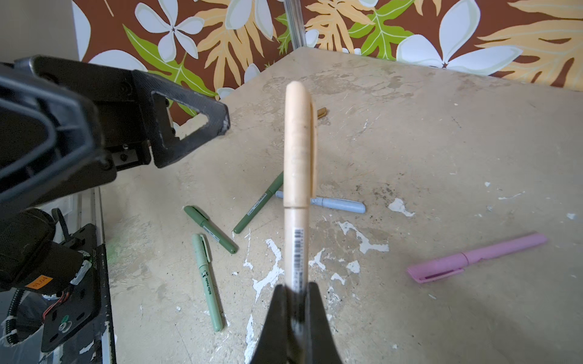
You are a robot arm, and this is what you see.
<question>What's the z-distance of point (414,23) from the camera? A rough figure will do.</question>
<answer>45 centimetres</answer>
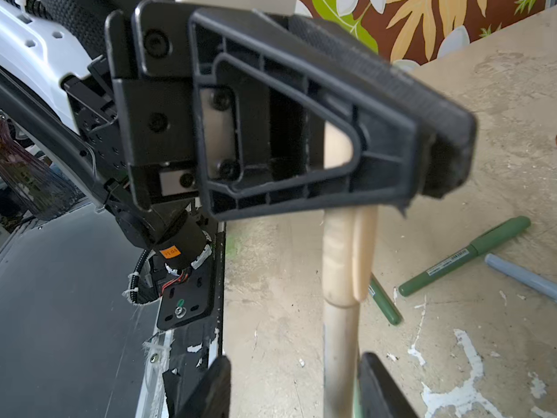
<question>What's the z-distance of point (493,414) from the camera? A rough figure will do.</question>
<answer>21 centimetres</answer>
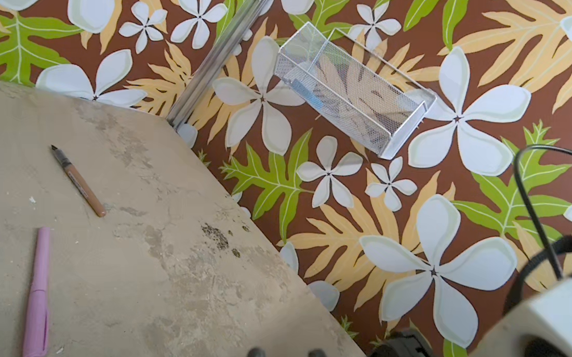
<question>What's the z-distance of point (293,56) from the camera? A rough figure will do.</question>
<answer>71 centimetres</answer>
